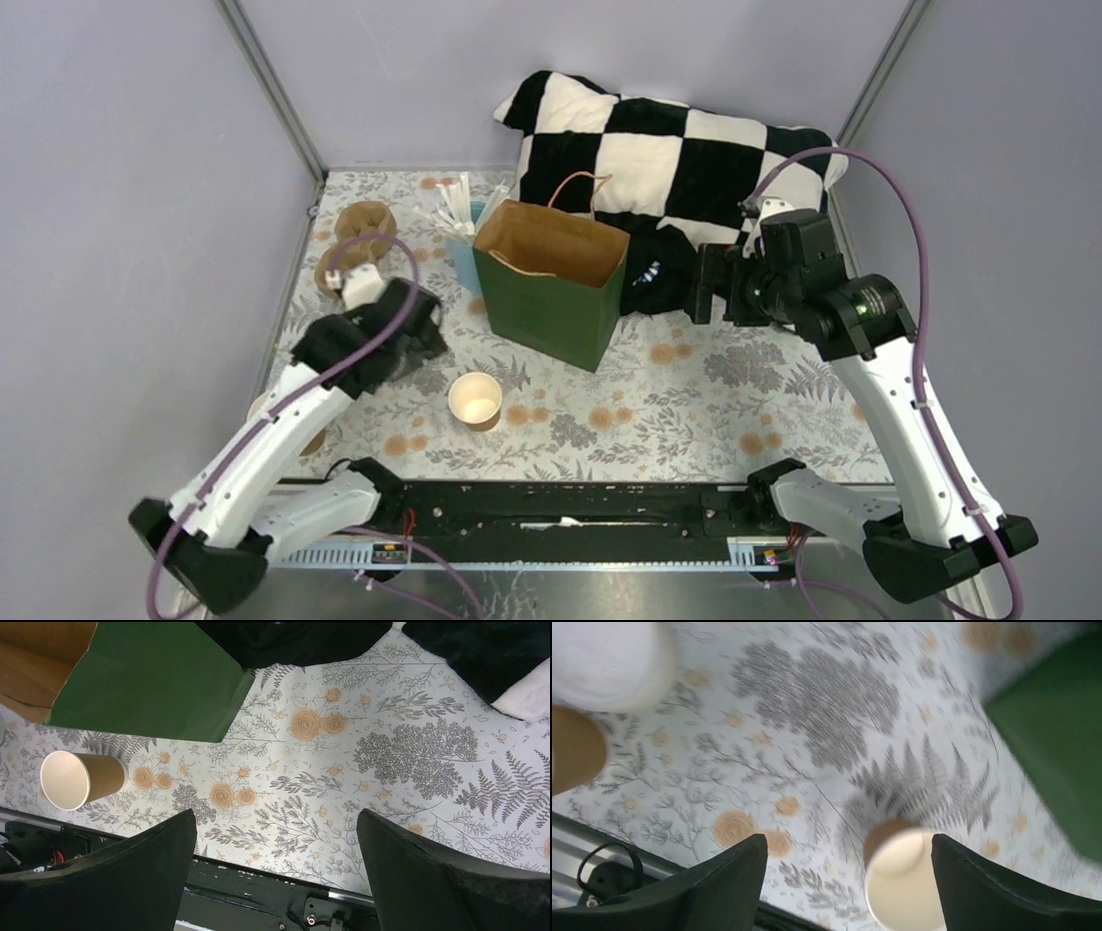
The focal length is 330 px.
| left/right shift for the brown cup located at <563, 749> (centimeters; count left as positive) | 19.9 |
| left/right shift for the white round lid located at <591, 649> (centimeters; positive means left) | 18.8 |
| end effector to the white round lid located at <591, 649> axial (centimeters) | 14.8 |
